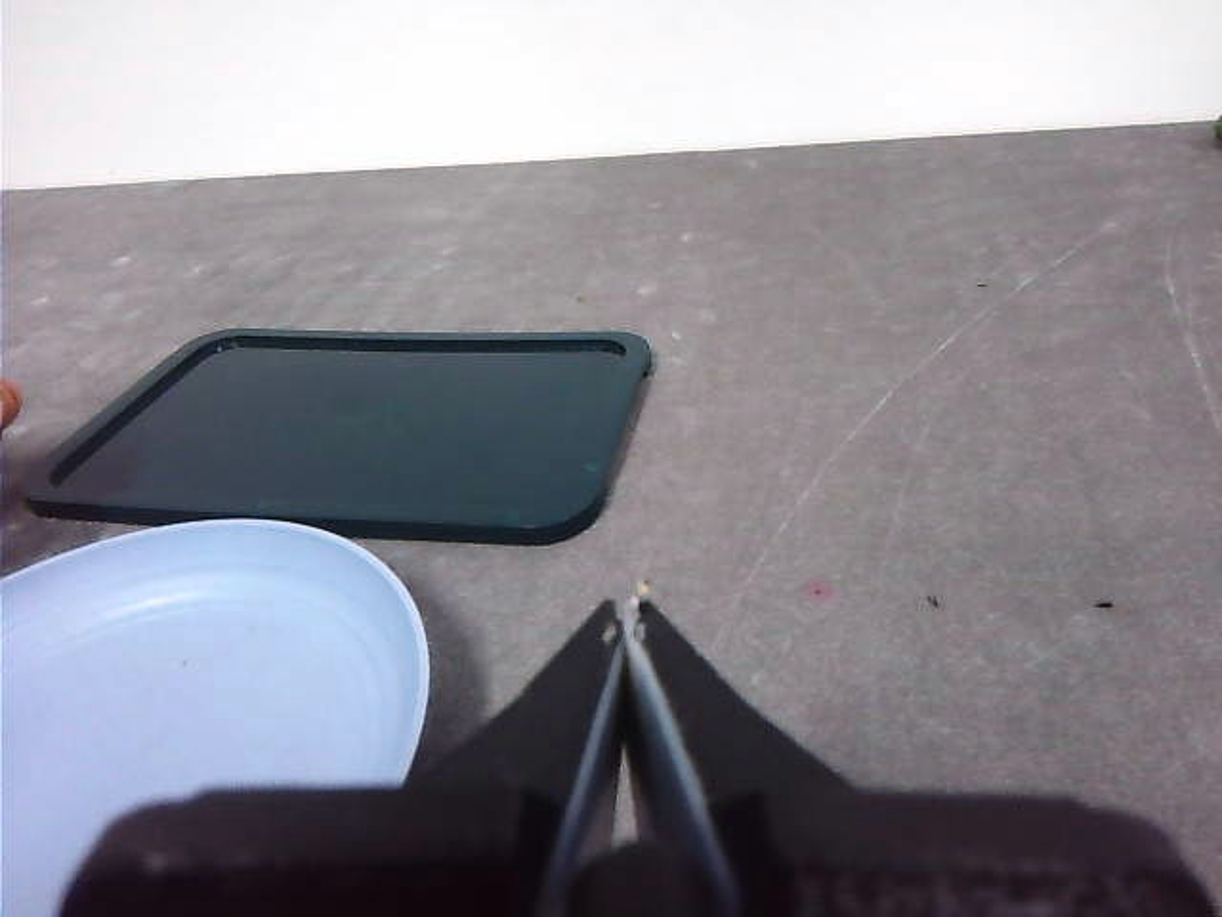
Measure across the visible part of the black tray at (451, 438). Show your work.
Physical span ≈ 26.6 cm
Opposite edges: (75, 434), (623, 437)
Apparent span = √((623 − 75)² + (437 − 434)²) = 548 px
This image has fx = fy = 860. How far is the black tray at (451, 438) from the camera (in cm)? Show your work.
Depth = focal length × physical span ÷ apparent span = 860 × 26.6 ÷ 548 = 41.7 cm
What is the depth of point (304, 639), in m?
0.302
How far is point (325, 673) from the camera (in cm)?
28.9
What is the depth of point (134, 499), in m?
0.371
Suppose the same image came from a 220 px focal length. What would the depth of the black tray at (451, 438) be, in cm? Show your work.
Depth = focal length × physical span ÷ apparent span = 220 × 26.6 ÷ 548 = 10.7 cm
